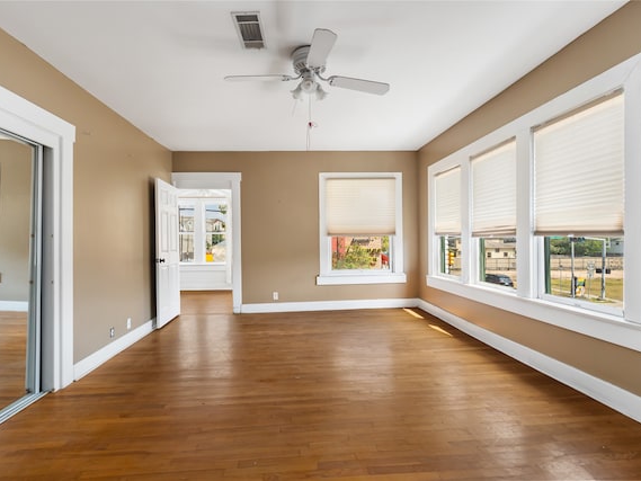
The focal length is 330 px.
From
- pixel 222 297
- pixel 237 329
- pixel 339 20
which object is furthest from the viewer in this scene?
pixel 222 297

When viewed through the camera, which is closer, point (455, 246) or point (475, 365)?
point (475, 365)

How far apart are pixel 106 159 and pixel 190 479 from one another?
3.18 m

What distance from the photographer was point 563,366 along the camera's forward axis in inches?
112

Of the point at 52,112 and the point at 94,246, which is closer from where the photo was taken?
the point at 52,112

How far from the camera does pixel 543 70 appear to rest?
117 inches

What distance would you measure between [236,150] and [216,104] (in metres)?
1.92

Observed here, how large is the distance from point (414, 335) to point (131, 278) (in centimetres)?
360

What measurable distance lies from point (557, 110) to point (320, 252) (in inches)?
143

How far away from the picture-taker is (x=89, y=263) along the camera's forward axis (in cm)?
310

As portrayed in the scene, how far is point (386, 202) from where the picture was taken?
5691 millimetres

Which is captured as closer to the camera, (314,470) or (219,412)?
(314,470)

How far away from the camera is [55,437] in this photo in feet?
6.60

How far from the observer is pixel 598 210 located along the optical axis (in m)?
2.53

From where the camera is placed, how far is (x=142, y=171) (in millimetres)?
4290

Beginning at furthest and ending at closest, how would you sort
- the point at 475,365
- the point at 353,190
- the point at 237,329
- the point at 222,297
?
1. the point at 222,297
2. the point at 353,190
3. the point at 237,329
4. the point at 475,365

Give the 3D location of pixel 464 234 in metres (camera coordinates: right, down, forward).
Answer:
(1.85, -0.07, 4.31)

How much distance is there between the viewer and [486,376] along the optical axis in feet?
9.75

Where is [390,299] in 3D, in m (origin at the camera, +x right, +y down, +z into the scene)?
(1.20, 1.02, 5.73)

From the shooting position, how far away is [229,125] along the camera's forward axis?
419 cm

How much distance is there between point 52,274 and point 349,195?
4.20 metres

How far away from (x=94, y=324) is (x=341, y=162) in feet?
13.8

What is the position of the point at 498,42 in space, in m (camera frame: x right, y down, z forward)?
(1.37, -1.53, 2.59)
